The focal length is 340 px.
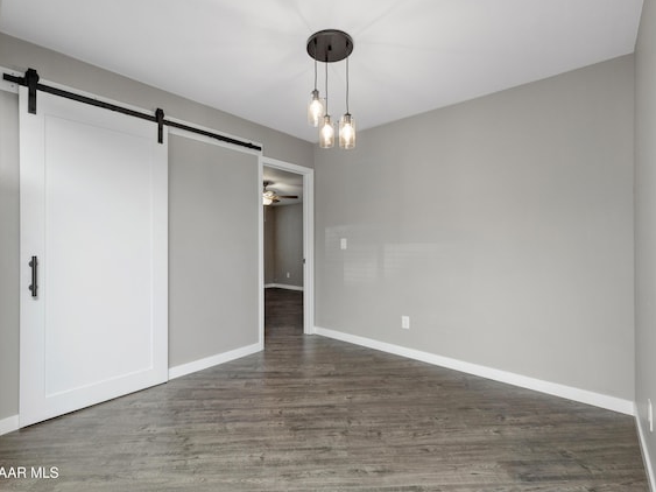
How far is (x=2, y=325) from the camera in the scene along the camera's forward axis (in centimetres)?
204

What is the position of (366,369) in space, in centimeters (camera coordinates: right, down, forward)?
(37, 119, 329)

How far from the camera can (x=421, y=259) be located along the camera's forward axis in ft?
11.6

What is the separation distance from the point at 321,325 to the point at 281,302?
108 inches

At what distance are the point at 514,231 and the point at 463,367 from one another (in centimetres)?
136

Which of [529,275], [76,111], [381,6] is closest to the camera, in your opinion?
[381,6]

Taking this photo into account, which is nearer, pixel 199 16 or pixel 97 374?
pixel 199 16

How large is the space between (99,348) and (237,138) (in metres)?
2.28

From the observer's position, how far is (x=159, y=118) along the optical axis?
9.25ft

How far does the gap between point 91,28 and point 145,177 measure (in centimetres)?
105

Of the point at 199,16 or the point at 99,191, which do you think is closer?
the point at 199,16

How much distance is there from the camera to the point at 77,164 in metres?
2.35

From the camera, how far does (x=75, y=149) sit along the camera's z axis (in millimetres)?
2350

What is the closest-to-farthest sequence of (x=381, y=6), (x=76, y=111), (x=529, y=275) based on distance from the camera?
1. (x=381, y=6)
2. (x=76, y=111)
3. (x=529, y=275)

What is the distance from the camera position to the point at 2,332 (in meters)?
2.04

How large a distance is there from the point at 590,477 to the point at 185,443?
7.35 ft

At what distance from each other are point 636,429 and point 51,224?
4083mm

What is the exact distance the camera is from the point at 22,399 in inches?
83.4

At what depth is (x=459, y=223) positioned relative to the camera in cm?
326

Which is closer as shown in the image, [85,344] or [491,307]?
[85,344]

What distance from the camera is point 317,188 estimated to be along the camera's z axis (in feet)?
14.6

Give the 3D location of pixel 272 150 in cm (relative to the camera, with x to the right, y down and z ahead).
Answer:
(-66, -110, 390)

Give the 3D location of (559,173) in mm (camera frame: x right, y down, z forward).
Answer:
(1812, -571, 2714)
